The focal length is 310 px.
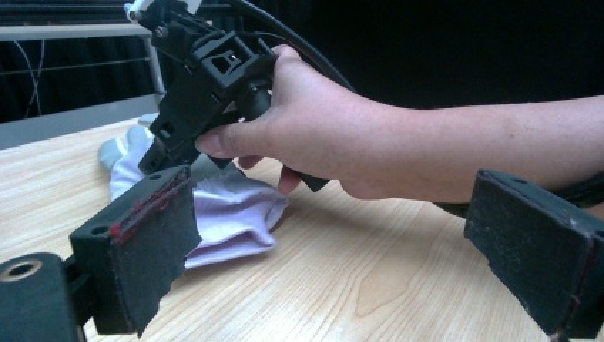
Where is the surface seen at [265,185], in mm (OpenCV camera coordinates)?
(-27, 11, 226)

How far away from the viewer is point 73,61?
1.292 metres

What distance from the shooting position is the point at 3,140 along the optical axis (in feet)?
4.137

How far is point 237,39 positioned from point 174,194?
4.99 inches

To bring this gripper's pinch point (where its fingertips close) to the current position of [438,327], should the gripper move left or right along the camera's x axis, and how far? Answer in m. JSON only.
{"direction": "right", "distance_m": 0.056}

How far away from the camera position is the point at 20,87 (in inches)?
47.67

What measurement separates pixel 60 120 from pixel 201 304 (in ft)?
5.330

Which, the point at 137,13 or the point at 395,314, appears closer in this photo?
the point at 395,314

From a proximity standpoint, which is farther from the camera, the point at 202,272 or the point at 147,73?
the point at 147,73

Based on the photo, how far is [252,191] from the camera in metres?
0.215

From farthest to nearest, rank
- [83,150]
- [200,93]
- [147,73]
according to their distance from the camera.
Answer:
[147,73], [83,150], [200,93]

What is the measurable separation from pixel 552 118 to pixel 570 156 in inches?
0.79

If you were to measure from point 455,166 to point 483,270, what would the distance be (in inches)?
2.72

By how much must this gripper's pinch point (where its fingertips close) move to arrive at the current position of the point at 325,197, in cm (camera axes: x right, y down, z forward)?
(1.0, 1.4, 14.8)

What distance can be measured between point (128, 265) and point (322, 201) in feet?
0.639

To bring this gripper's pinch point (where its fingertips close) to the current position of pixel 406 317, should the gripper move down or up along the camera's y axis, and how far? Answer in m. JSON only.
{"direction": "down", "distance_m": 0.066}

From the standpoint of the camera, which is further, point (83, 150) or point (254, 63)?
point (83, 150)

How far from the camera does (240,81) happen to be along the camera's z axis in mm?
178

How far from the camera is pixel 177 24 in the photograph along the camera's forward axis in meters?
0.193

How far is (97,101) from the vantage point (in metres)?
1.440

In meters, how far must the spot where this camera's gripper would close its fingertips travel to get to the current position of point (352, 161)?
0.066

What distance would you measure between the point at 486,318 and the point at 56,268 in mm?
176

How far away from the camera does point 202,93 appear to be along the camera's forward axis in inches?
6.96

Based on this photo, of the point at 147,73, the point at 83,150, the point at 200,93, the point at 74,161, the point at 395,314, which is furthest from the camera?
the point at 147,73

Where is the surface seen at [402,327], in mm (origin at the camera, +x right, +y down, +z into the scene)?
(49, 76, 150)

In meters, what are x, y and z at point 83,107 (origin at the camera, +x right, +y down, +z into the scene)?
(-1.008, -0.294, 1.413)

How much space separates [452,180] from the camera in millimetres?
167
